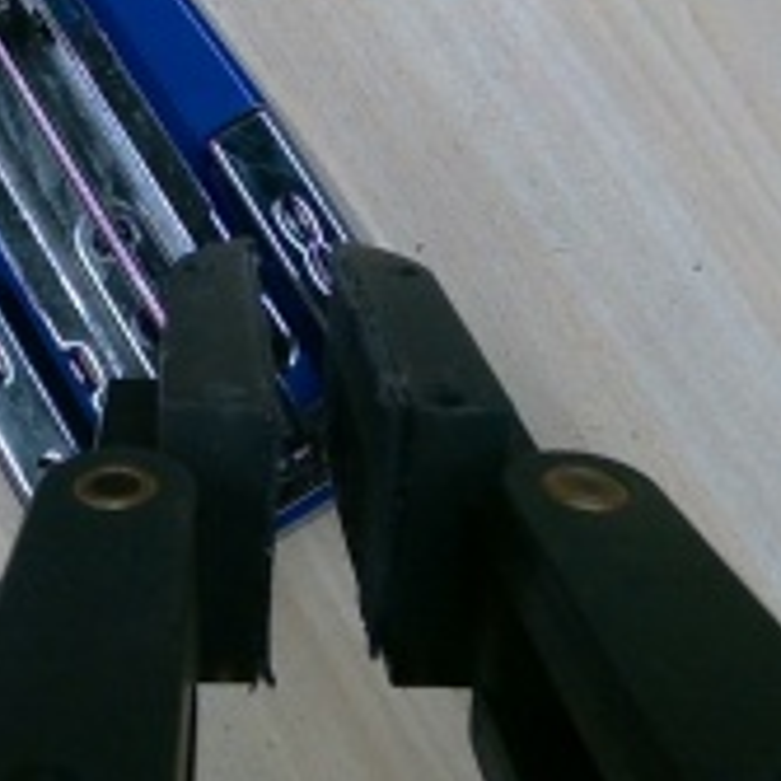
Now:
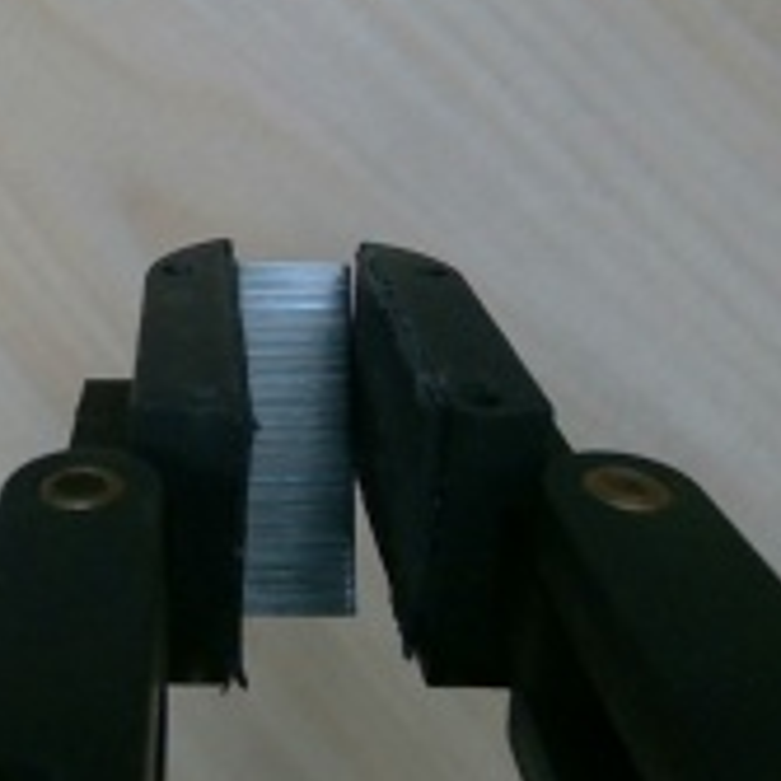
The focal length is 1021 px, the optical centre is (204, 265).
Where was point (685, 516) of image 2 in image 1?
on the gripper
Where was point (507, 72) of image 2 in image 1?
out of view
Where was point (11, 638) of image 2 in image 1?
on the gripper
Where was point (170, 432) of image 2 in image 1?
on the gripper
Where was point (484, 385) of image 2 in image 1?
on the gripper
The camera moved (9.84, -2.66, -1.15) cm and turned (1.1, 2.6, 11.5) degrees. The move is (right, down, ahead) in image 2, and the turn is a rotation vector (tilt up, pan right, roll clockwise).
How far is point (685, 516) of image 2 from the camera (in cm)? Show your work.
Same point in image 1: it moves with the camera, so can't triangulate
Estimated depth ≈ 6.8 cm
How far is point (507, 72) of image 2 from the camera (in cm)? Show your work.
Same point in image 1: out of view, so can't triangulate
Estimated depth ≈ 16.9 cm
